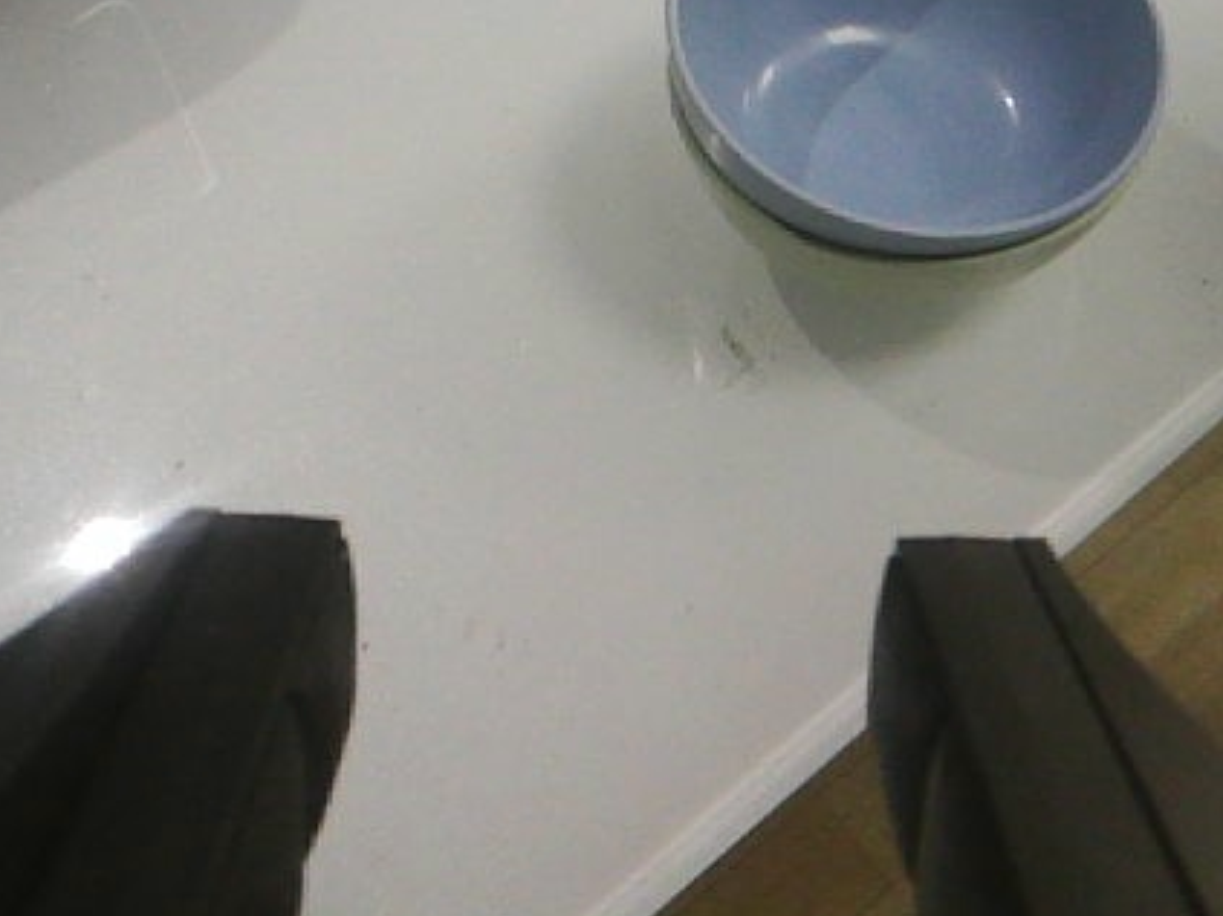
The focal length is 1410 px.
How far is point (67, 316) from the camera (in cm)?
43.1
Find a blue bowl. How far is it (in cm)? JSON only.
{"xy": [917, 50], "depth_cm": 43.2}
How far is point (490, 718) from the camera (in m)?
0.359
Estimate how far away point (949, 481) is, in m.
0.383
